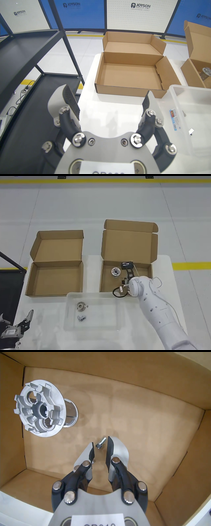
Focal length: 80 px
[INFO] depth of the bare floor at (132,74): 16 in
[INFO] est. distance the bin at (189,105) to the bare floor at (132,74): 11 in
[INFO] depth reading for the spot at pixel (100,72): 15 in
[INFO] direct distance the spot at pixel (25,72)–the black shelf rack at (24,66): 1 in
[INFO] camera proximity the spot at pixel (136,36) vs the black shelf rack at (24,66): the black shelf rack at (24,66)
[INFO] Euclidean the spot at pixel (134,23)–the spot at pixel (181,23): 42 in
